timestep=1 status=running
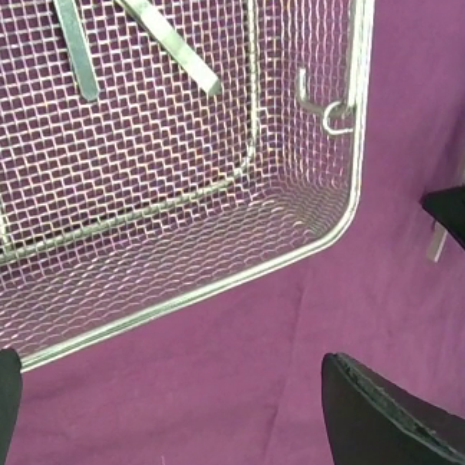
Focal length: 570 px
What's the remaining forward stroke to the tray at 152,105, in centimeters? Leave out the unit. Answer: 17.3
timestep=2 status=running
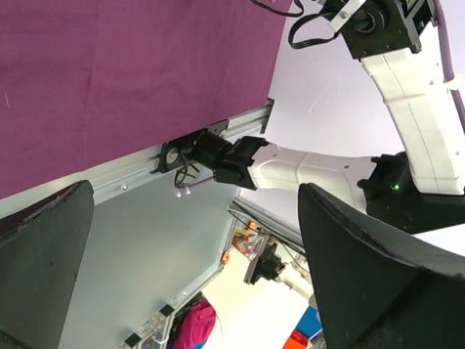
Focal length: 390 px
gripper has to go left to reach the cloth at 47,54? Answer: Yes
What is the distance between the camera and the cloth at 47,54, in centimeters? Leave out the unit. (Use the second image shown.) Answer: 39.1
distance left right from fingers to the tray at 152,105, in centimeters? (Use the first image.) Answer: left 1.7
